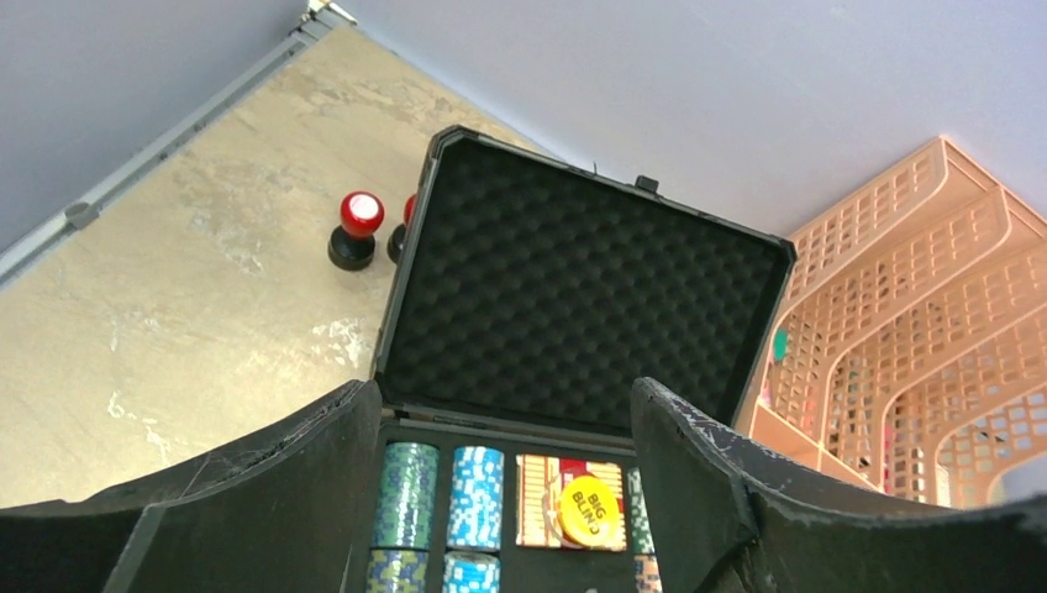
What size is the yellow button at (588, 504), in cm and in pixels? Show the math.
Actual size ~ 5.0 cm
Endpoints: (588, 476), (588, 546)
Apparent size = 546 - 476 = 70 px
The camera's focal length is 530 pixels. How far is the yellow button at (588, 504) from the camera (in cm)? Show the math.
Depth = focal length * actual size / apparent size = 530 * 5.0 / 70 = 37.9 cm
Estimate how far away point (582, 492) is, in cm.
40.2
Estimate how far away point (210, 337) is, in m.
0.411
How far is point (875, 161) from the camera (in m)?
0.557
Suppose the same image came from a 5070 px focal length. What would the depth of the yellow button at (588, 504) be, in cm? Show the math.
Depth = focal length * actual size / apparent size = 5070 * 5.0 / 70 = 362.1 cm
